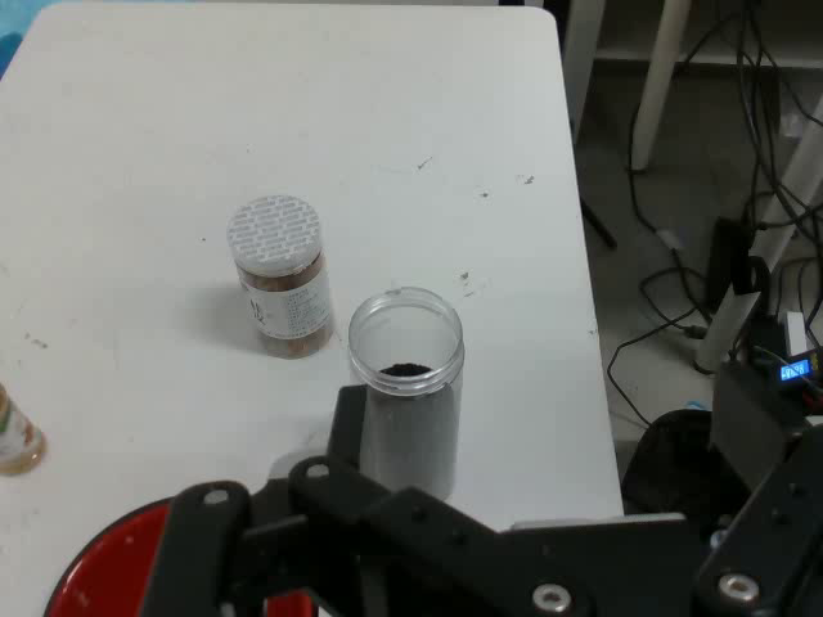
To grasp the white lid, what opening width is needed? Use a full sentence. Answer: The estimated width of the white lid is 61 mm.
Quick one: depth of the white lid? Use a full sentence. Answer: From the viewpoint of this photo, the white lid is 530 mm away.
